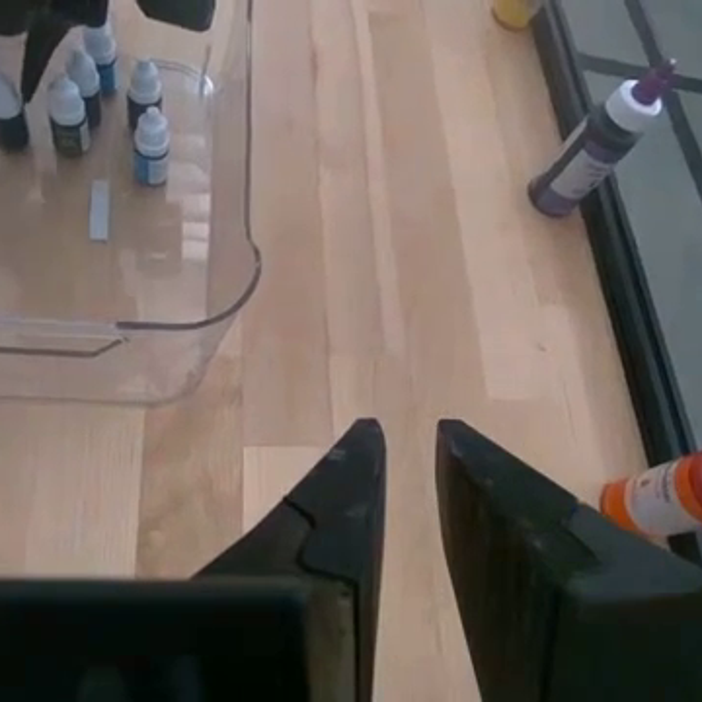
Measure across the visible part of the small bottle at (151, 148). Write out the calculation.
True span ≈ 4.2 cm
Edges: (151, 108), (151, 184)
Apparent span = 184 - 108 = 76 px
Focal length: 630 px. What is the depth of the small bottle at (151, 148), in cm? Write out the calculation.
Depth = focal length · true span / apparent span = 630 · 4.2 / 76 = 34.8 cm
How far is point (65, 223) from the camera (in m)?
0.34
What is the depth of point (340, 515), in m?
0.07
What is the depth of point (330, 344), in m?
0.35
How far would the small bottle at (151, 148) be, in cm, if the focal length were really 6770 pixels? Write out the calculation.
Depth = focal length · true span / apparent span = 6770 · 4.2 / 76 = 374.1 cm
